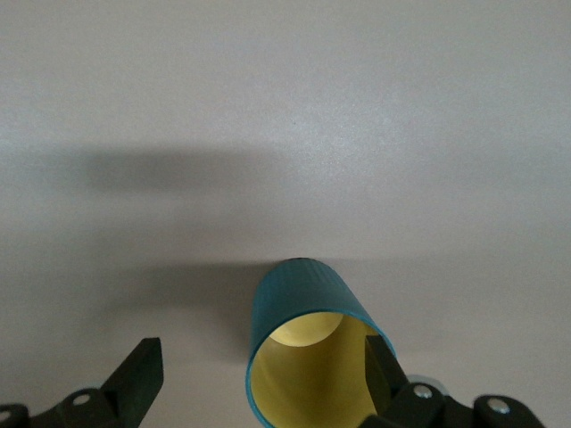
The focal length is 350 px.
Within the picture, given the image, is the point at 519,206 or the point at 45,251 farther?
the point at 519,206

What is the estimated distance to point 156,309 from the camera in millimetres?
261

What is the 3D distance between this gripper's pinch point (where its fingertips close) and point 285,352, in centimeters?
11.5

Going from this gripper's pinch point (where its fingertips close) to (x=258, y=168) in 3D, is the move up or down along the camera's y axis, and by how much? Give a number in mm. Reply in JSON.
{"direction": "up", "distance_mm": 94}

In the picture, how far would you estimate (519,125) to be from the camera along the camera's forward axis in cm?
25.9

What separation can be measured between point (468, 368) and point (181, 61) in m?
0.333

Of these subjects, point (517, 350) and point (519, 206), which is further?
point (517, 350)

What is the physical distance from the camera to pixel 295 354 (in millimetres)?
268

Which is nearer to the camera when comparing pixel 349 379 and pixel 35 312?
pixel 349 379

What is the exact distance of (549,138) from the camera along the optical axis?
10.33 inches

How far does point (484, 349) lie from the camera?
0.293 metres

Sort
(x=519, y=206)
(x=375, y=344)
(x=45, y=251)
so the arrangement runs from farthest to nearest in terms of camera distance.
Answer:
(x=519, y=206) → (x=45, y=251) → (x=375, y=344)

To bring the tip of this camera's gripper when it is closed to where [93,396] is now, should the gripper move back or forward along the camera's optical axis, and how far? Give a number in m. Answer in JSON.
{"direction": "back", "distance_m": 0.059}

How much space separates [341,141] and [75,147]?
185 millimetres

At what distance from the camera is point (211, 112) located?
0.781ft

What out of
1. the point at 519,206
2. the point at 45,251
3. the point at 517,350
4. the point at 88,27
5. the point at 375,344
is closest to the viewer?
the point at 375,344

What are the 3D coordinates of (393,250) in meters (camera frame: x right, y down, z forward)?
(0.082, 0.027, 0.269)

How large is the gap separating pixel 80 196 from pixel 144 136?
6.3cm

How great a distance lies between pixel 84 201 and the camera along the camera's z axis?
24.2 cm

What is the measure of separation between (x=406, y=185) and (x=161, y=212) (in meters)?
0.182

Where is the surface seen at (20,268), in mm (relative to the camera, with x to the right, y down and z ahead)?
(-193, 39, 247)

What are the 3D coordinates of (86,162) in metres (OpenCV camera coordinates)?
(-0.140, -0.037, 0.237)

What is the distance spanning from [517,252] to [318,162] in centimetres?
18.0

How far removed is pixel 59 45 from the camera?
22.2 cm

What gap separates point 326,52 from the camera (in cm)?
23.7

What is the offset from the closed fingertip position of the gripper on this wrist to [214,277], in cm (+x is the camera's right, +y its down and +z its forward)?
(-4.4, -1.3, 9.7)

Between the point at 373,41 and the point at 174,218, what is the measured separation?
0.188 m
